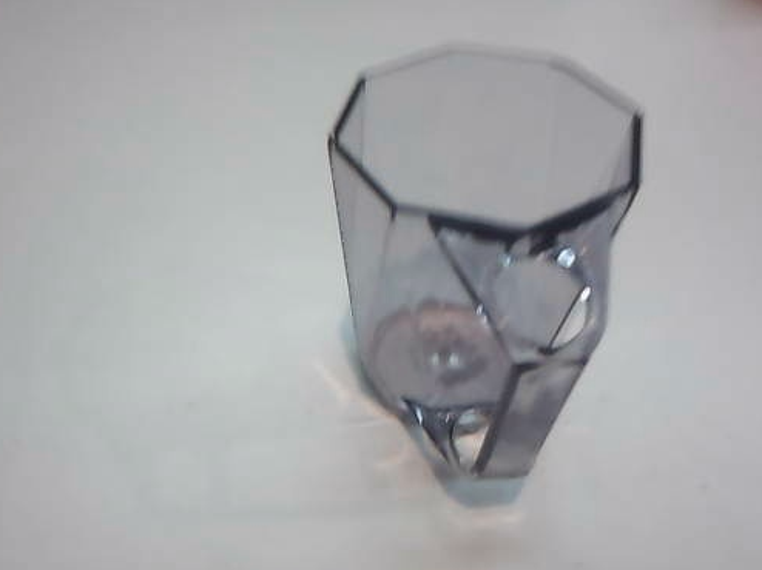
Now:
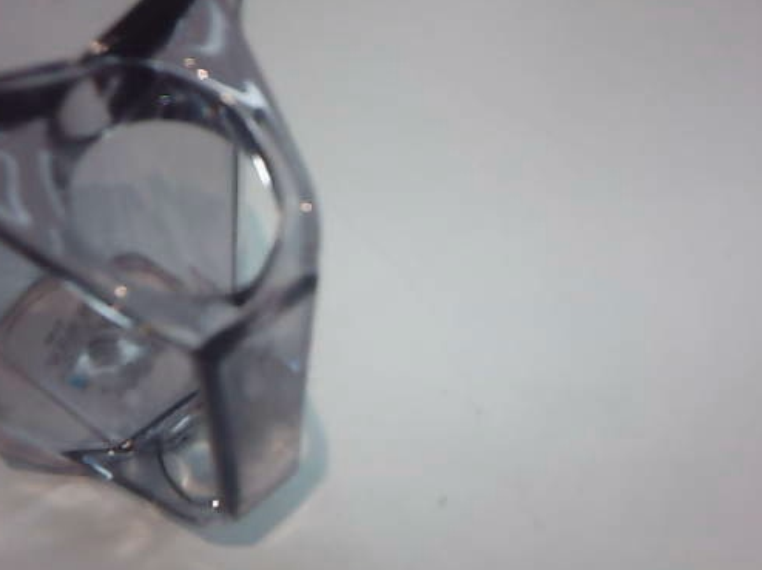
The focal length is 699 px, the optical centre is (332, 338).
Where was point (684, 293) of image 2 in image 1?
out of view
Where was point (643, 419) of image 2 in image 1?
out of view
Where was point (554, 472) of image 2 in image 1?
out of view
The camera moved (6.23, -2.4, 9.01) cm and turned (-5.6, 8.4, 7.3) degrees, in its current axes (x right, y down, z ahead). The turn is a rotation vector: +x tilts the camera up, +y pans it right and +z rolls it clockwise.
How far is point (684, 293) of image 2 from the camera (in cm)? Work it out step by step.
Same point in image 1: out of view, so can't triangulate
Estimated depth ≈ 18.6 cm
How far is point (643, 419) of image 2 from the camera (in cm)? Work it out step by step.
Same point in image 1: out of view, so can't triangulate
Estimated depth ≈ 16.6 cm
